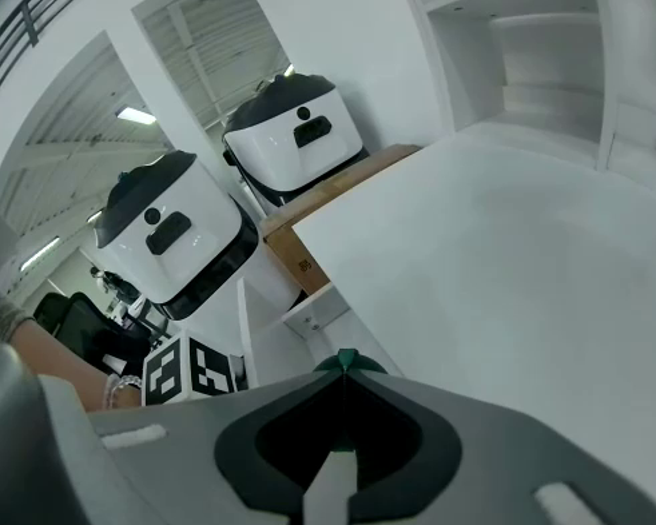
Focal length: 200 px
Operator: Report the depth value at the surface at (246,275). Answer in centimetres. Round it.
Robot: 78 cm, roughly.
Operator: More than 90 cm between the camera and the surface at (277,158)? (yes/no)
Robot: No
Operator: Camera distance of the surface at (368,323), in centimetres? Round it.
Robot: Approximately 14 cm.
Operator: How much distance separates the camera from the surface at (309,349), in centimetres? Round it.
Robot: Roughly 37 cm from the viewpoint.
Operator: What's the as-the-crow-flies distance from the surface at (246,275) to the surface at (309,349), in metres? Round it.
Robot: approx 0.51 m
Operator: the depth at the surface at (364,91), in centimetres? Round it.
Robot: The camera is 76 cm from the surface at (364,91).
